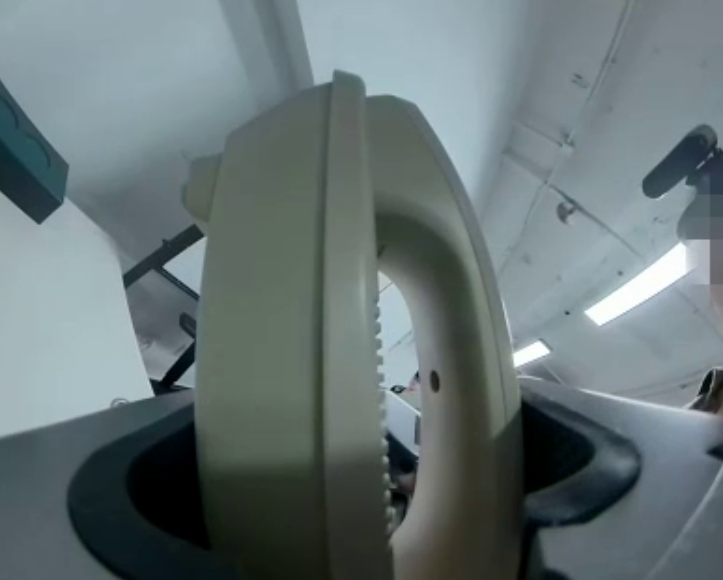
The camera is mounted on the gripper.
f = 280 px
the telephone at (320, 412) camera distance: 6.3cm.
distance camera to point (212, 257): 6.9cm.
